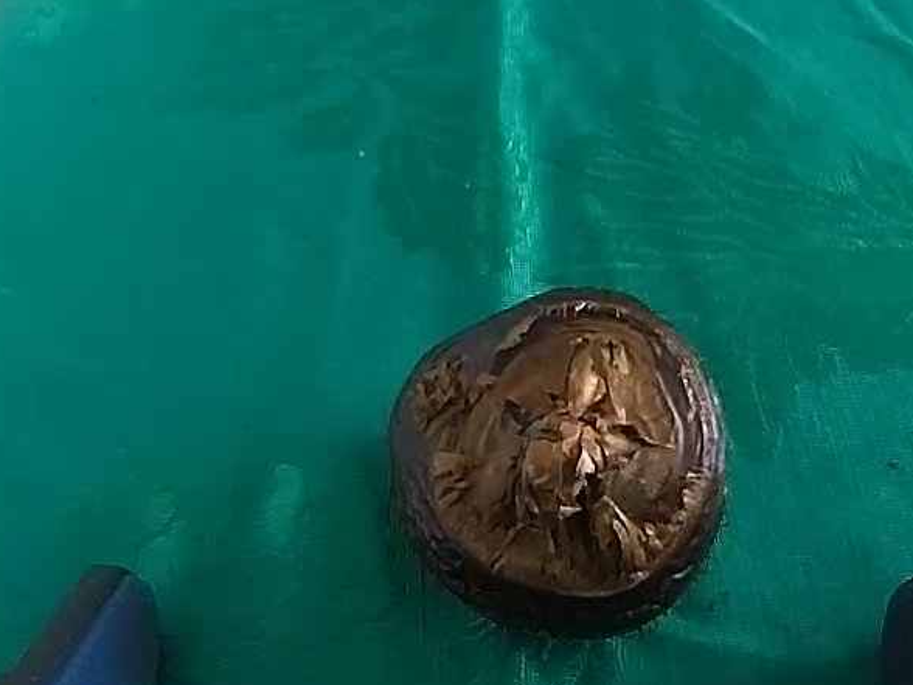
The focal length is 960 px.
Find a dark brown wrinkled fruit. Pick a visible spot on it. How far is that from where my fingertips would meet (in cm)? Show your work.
Where the fingertips would meet: at (512, 567), depth ≈ 13.1 cm
Dark brown wrinkled fruit: at (559, 480), depth ≈ 10.2 cm
Forward = object depth − fingertip depth = 10.2 − 13.1 = -2.9 cm
Right of the fingertips ≈ 0.5 cm
Down from the fingertips ≈ -1.7 cm
Straight-line distance = √(forward² + right² + down²) = √((-2.9)² + 0.5² + (-1.7)²) = 3.4 cm
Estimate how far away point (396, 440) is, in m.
0.114
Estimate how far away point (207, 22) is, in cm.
19.5
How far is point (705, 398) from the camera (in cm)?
11.2
